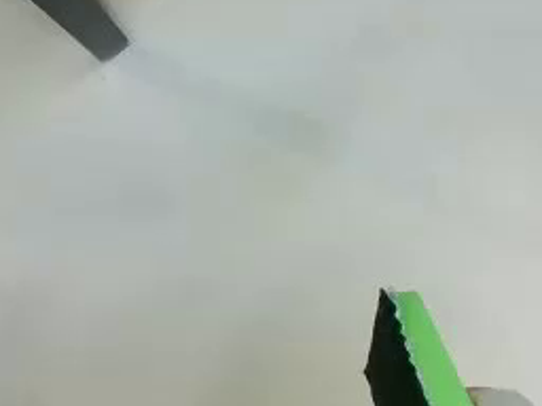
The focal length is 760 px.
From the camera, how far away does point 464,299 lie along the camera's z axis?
0.233 meters

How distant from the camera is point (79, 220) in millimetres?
232

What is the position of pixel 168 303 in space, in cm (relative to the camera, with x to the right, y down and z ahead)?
(-3.1, 3.1, 23.4)

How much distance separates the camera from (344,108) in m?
0.231

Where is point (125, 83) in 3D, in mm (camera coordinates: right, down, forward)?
(-45, -37, 232)

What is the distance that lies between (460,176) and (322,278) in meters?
0.053

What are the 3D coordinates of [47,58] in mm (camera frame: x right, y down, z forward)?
(-70, -46, 231)

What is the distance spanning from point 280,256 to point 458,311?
58 millimetres

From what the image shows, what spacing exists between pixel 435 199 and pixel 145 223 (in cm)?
9.0

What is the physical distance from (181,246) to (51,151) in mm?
50

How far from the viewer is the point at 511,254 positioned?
23.3 cm

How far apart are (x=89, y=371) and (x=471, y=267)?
0.403 feet

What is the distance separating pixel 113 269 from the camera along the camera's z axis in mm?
233

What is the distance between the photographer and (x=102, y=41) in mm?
215

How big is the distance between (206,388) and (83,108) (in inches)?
3.77

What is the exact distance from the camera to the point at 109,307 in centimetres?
23.3

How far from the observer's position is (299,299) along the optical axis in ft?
0.769

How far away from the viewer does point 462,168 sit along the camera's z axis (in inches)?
9.15
